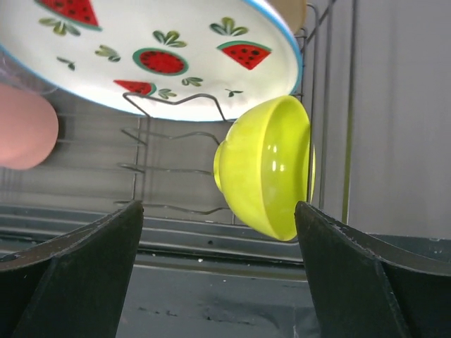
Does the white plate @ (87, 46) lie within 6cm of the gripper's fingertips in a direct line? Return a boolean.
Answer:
false
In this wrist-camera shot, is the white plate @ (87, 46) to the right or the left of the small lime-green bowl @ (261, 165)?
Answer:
left
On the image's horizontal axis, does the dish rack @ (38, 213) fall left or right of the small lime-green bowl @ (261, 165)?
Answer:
left
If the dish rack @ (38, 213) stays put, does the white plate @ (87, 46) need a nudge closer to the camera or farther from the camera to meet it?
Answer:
farther
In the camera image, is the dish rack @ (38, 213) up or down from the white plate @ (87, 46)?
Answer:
down
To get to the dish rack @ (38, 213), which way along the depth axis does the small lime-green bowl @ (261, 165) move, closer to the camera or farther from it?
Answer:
farther
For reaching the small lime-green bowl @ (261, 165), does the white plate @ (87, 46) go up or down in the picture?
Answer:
down
